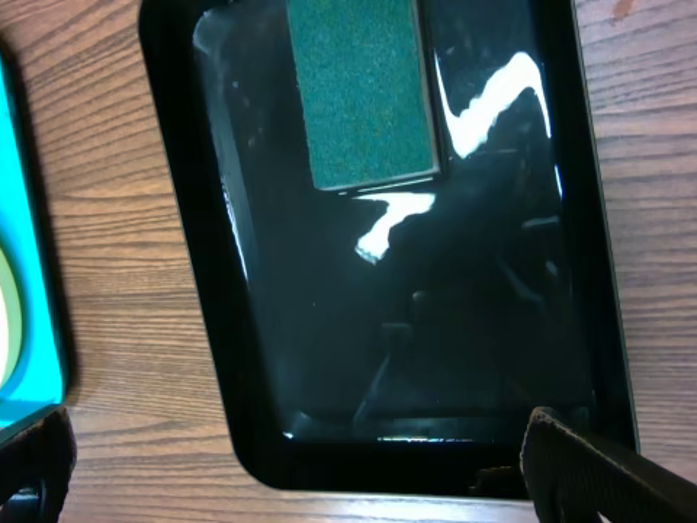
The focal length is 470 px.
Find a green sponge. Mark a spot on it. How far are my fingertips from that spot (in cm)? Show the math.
Where the fingertips would meet: at (295, 432), depth ~ 9.5 cm
Green sponge: at (353, 35), depth ~ 20.6 cm
Ahead = object depth - fingertip depth = 20.6 - 9.5 = 11.1 cm
Right of the fingertips ~ 2.5 cm
Down from the fingertips ~ -13.3 cm
Straight-line distance = sqrt(ahead**2 + right**2 + down**2) = sqrt(11.1**2 + 2.5**2 + (-13.3)**2) = 17.5 cm
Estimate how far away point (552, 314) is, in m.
0.22
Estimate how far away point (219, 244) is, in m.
0.27
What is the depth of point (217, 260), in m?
0.27
